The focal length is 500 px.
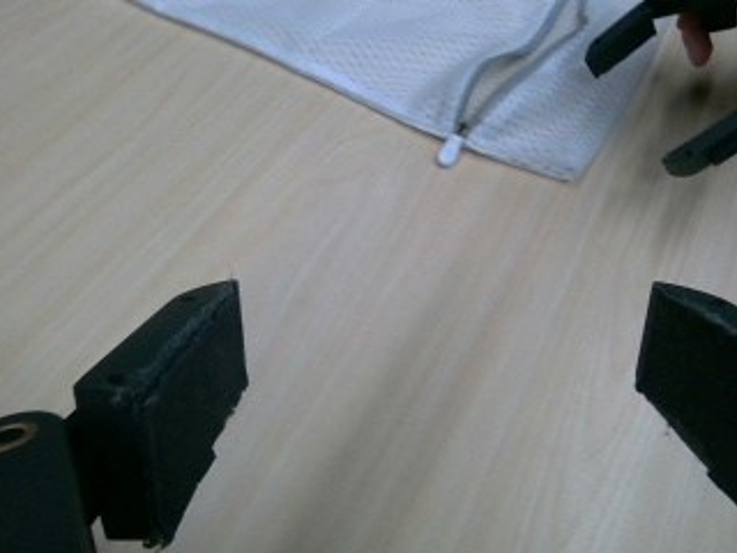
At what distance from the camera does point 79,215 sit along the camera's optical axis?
27.7 centimetres

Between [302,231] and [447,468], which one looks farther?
[302,231]

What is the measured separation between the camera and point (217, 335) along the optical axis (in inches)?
3.25

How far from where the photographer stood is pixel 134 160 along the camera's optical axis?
0.965 feet

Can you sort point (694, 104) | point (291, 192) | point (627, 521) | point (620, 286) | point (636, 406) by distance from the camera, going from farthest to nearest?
point (694, 104)
point (291, 192)
point (620, 286)
point (636, 406)
point (627, 521)

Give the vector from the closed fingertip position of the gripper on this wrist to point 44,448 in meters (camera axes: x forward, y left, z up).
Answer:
(-0.053, 0.054, -0.012)

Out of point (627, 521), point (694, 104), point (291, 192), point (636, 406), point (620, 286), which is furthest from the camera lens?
point (694, 104)

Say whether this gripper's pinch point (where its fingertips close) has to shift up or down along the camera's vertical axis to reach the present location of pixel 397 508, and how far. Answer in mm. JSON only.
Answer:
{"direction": "down", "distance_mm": 89}

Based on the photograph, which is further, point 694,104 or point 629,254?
point 694,104

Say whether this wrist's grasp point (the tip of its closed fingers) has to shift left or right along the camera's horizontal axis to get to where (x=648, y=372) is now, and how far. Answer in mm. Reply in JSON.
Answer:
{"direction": "right", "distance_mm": 35}

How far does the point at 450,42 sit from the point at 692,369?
0.310m

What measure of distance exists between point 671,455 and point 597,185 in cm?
15.0

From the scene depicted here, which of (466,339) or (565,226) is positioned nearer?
(466,339)

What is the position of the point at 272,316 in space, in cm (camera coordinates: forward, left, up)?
(24.8, 4.6, -2.0)

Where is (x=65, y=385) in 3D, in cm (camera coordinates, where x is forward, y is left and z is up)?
(23.3, 13.6, -5.0)

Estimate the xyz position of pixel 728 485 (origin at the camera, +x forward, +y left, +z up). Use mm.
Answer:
(71, -54, -31)

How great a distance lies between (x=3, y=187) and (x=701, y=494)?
38.1 centimetres

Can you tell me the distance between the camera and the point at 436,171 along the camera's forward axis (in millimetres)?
289

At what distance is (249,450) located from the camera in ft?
0.717

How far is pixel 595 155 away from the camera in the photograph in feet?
0.964

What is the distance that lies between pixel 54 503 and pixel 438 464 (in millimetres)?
184

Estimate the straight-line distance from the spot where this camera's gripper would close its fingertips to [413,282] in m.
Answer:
0.143

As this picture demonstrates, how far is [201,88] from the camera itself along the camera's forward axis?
32.0cm

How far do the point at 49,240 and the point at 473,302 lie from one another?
0.728ft

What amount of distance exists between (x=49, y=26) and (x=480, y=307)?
343 millimetres

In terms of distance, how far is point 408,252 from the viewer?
0.264 meters

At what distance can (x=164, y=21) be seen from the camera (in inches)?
13.80
